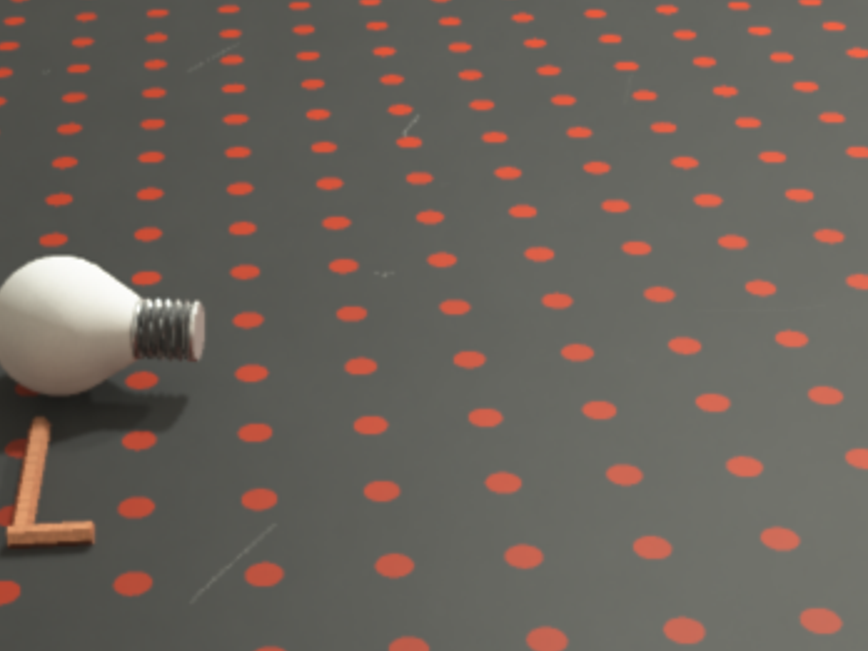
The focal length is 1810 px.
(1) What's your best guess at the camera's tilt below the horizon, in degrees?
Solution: 29 degrees
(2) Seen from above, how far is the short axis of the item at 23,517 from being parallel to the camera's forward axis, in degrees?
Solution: 84 degrees
